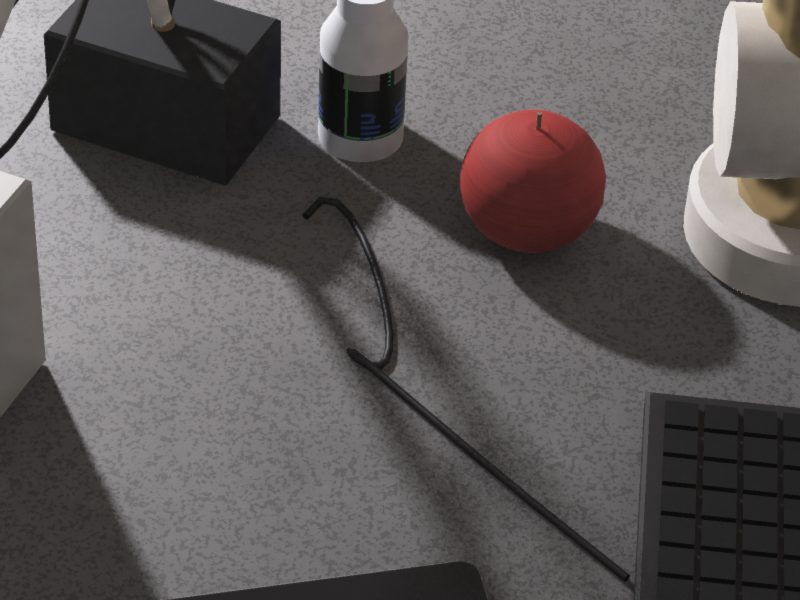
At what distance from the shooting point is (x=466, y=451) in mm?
1197

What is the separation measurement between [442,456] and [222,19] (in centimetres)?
28.8

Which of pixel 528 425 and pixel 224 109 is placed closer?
pixel 528 425

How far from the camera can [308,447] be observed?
119.9cm

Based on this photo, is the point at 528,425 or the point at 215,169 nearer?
the point at 528,425

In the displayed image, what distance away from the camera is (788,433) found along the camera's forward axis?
3.918 ft

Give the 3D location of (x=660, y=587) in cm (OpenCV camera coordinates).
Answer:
(11.7, 12.9, 112.0)

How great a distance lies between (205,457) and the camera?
119.1 cm

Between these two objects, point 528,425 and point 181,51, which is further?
point 181,51

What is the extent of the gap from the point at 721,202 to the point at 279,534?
0.305 meters

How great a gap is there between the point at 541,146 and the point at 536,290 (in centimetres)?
7.6

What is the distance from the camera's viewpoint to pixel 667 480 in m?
1.168

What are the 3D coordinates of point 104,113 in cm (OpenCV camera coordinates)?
(-15.9, -10.1, 134.0)

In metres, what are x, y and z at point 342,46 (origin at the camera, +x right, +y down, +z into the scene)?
(-0.030, -0.134, 1.312)

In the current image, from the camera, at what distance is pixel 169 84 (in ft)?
4.285

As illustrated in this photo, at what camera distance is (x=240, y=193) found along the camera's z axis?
52.56 inches

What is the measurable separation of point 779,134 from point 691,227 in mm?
97

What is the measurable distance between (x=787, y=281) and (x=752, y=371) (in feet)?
0.177

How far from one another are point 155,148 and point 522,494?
305 millimetres

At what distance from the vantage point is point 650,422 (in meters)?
1.200

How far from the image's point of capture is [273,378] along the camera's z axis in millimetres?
1232
